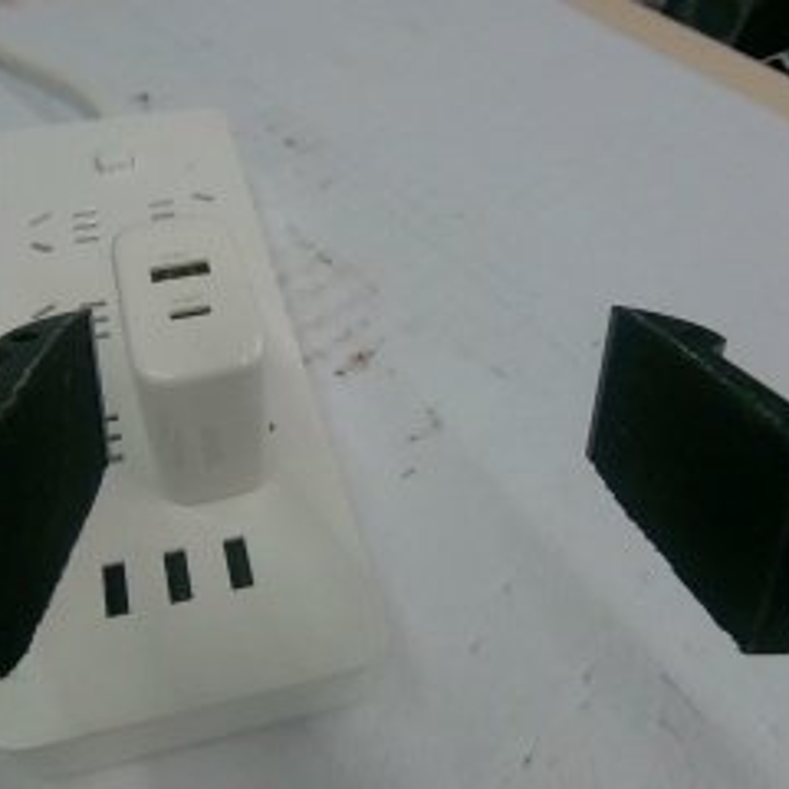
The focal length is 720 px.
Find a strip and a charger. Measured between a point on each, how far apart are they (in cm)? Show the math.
Strip: at (185, 655), depth ≈ 15.1 cm
Charger: at (198, 353), depth ≈ 14.0 cm
Difference across the image ≈ 6.3 cm
Depth difference = 15.1 - 14.0 = 1.1 cm
Distance = sqrt(difference across the image^2 + depth difference^2) = sqrt(6.3^2 + 1.1^2) = 6.4 cm
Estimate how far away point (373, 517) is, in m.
0.20
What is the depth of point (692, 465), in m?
0.09
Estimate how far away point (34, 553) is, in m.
0.09
